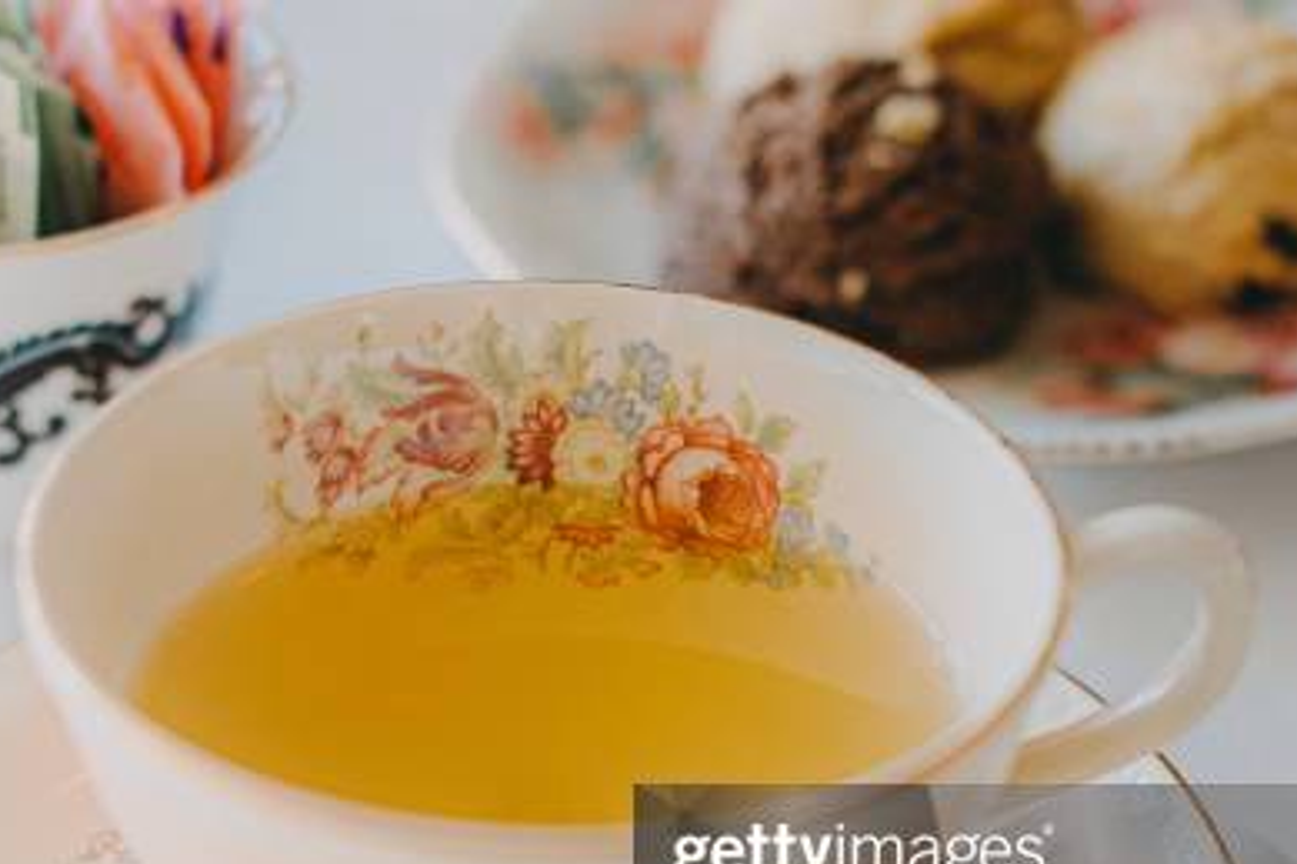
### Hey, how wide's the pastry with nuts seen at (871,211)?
1.9 inches.

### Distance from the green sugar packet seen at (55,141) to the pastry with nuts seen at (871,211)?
4.5 inches.

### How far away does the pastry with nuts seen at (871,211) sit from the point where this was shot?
19.9 inches.

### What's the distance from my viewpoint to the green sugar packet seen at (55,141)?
18.1 inches.

